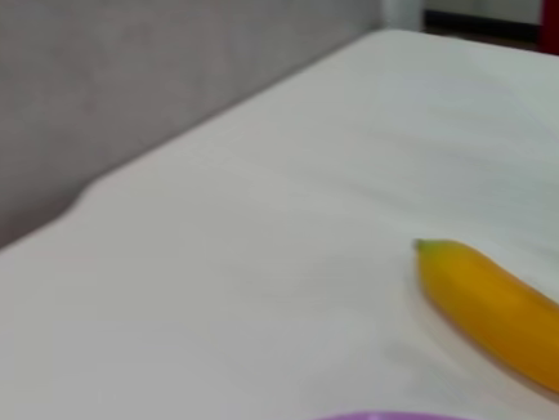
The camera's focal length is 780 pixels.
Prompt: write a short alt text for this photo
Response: a yellow banana and the edge of something purple on a white surface beside a grey wall.

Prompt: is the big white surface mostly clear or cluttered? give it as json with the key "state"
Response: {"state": "mostly clear"}

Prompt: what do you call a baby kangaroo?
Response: a baby kangaroo is called a joey.

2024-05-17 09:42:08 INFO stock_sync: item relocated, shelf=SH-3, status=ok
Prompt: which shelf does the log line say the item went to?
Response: the log says it went to shelf SH-3.

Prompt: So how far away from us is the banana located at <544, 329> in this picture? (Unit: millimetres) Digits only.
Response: 402

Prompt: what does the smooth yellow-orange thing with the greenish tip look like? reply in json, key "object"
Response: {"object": "banana"}

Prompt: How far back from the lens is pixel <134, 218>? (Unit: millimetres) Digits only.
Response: 586

